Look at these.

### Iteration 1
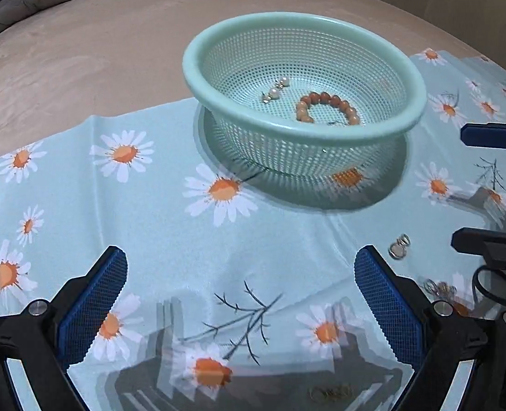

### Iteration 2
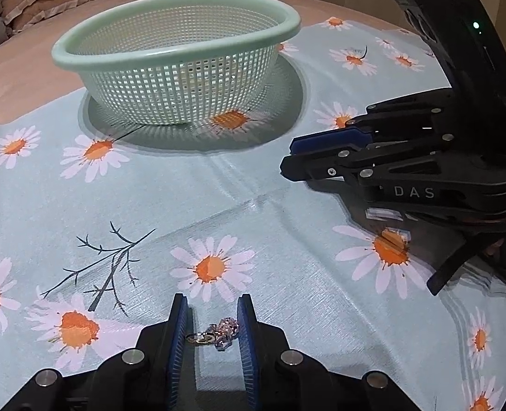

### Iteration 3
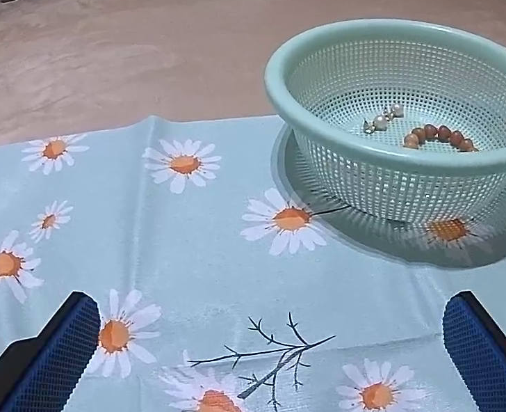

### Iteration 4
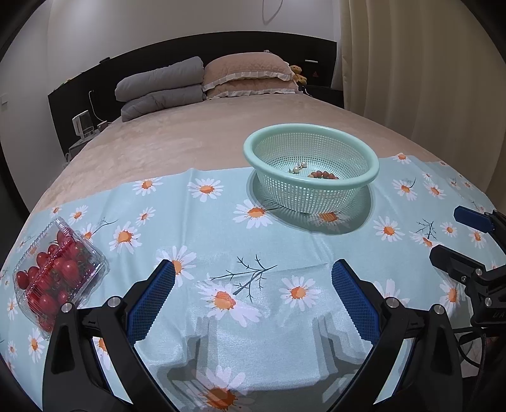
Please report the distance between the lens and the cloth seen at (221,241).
About 9.3 inches from the camera.

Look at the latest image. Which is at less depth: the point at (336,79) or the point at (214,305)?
The point at (214,305) is closest.

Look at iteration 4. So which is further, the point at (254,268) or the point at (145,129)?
The farther one is the point at (145,129).

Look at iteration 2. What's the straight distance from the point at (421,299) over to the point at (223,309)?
My estimate is 4.2 inches.

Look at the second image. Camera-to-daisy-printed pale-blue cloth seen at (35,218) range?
5.8 inches or so.

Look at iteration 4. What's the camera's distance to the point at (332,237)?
9.4 inches.

